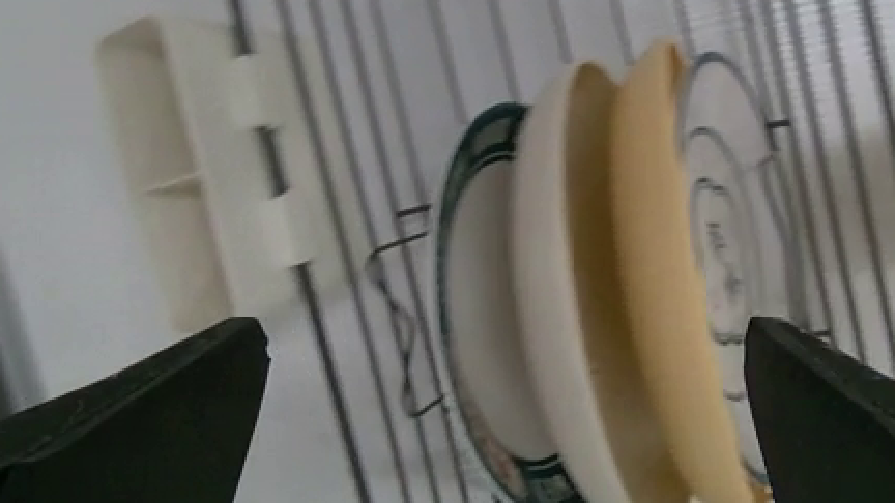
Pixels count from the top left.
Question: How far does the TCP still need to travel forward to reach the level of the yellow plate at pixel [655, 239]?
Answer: 8 cm from the fingertips.

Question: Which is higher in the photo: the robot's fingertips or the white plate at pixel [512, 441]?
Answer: The robot's fingertips are higher in the photo.

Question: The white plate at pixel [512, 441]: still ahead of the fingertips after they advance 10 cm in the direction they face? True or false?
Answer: false

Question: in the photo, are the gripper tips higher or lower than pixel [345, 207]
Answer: In the photo, the gripper tips appear lower than pixel [345, 207].

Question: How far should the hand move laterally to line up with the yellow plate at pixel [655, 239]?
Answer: Probably 4 cm right.

